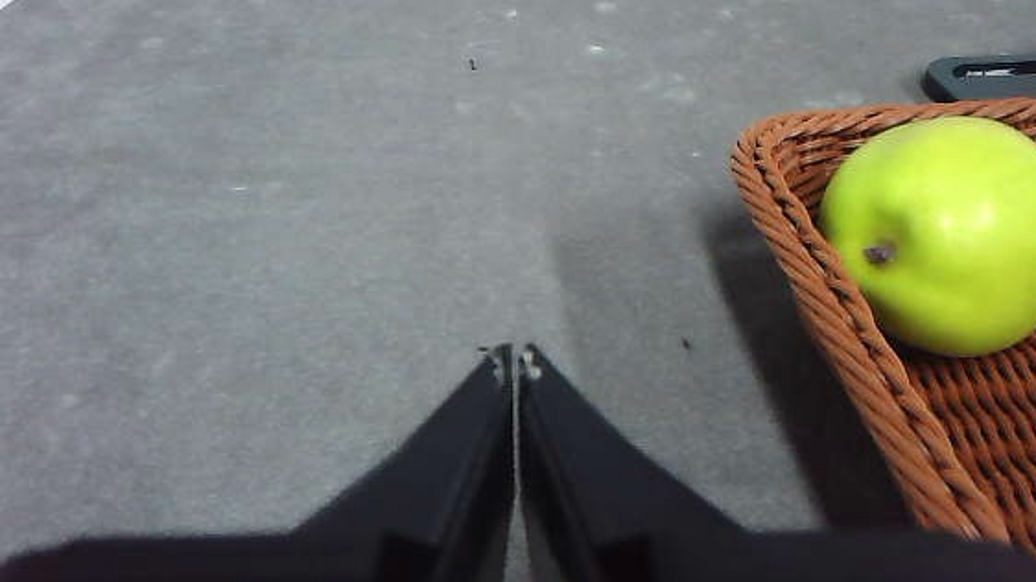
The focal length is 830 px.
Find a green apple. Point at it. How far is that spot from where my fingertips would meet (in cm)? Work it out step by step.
Where the fingertips would meet: at (514, 372), depth ~ 13.3 cm
Green apple: at (953, 232), depth ~ 23.0 cm
Forward = object depth - fingertip depth = 23.0 - 13.3 = 9.7 cm
Right of the fingertips ~ 12.0 cm
Down from the fingertips ~ -1.9 cm
Distance = sqrt(forward**2 + right**2 + down**2) = sqrt(9.7**2 + 12.0**2 + (-1.9)**2) = 15.5 cm
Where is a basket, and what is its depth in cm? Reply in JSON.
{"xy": [834, 295], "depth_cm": 22.2}
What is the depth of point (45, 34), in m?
0.553
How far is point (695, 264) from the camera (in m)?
0.333
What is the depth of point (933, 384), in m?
0.258
